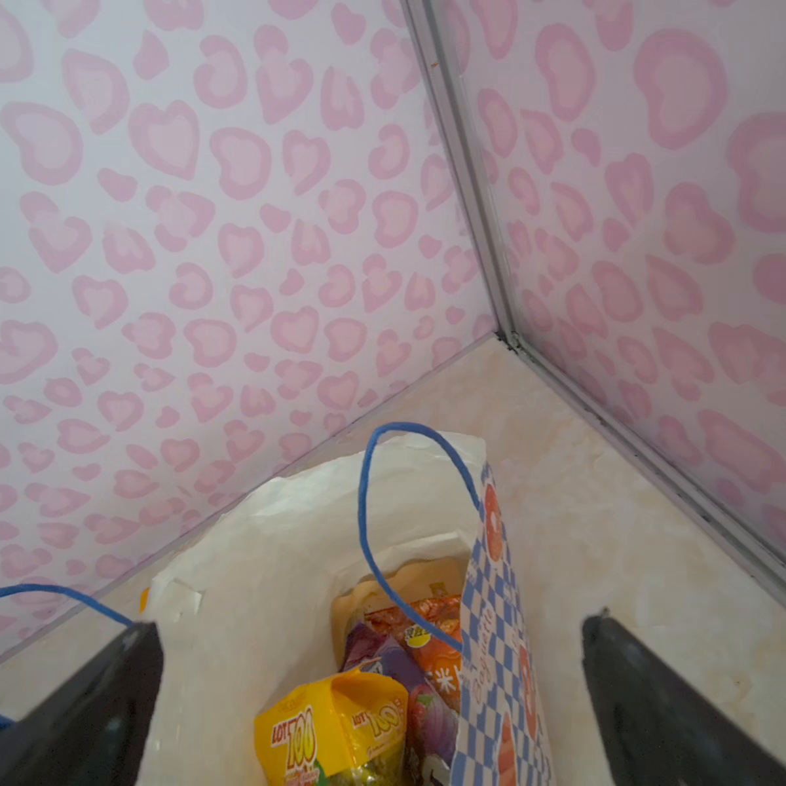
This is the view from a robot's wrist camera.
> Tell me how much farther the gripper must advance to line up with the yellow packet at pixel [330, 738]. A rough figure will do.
I'd say 10 cm.
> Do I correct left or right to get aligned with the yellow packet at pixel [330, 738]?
I'd say left.
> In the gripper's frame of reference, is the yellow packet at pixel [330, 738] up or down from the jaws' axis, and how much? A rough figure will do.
That's 23 cm down, gripper frame.
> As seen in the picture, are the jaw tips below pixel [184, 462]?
Yes.
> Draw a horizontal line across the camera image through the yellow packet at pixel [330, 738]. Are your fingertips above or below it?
In the camera image, the fingertips are above the yellow packet at pixel [330, 738].
